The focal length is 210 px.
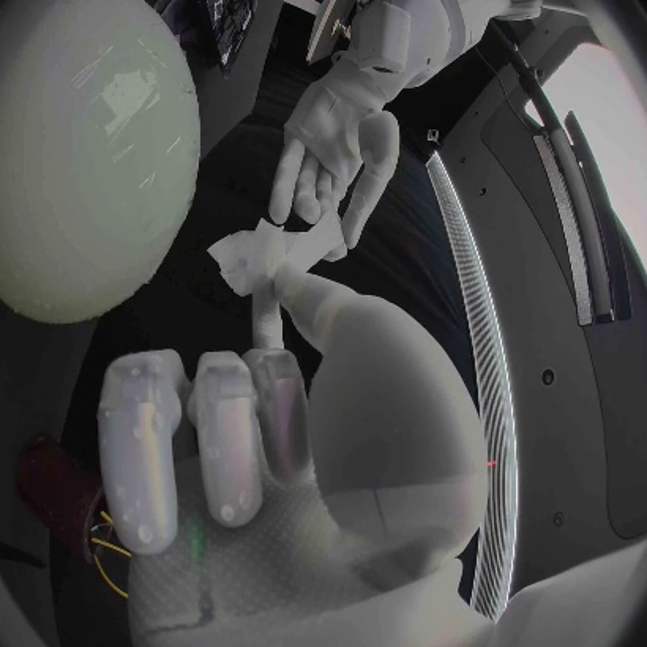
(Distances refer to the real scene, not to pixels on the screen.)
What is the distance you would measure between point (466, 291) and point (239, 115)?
5.976 ft

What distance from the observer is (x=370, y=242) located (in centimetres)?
109.5

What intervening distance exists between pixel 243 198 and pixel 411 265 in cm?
100.9

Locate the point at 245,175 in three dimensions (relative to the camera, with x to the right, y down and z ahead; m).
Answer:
(-0.312, -0.487, 0.754)

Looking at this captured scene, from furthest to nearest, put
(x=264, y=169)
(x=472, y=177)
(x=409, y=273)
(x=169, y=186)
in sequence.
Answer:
(x=472, y=177)
(x=409, y=273)
(x=264, y=169)
(x=169, y=186)

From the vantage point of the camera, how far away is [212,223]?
62.1cm

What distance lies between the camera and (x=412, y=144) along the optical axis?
2.305m

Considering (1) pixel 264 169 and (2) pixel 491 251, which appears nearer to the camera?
(1) pixel 264 169

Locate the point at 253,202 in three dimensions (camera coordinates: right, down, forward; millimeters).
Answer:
(-261, -369, 729)

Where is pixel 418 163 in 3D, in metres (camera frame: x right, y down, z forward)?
(1.220, -1.623, 2.266)

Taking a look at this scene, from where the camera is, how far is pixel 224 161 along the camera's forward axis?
729 mm

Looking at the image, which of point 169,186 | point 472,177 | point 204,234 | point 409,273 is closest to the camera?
point 169,186

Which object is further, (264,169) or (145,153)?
(264,169)

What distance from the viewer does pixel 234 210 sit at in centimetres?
67.9

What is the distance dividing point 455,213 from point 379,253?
143.3 centimetres

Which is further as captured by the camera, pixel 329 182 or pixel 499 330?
pixel 499 330

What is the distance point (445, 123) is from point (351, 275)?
9.038ft

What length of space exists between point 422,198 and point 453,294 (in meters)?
0.850

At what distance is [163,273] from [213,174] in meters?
0.404

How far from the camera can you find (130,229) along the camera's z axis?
66 mm

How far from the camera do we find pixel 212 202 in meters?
0.643

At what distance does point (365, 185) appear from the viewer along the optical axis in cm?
19.0

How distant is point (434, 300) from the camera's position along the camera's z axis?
4.219 ft
